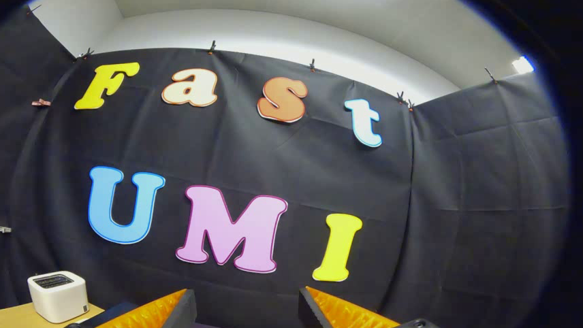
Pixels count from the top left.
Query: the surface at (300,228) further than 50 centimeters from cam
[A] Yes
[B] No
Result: A
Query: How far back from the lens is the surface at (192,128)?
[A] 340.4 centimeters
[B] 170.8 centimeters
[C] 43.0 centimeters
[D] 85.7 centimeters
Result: D
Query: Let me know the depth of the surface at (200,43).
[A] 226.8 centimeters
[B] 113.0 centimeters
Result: B
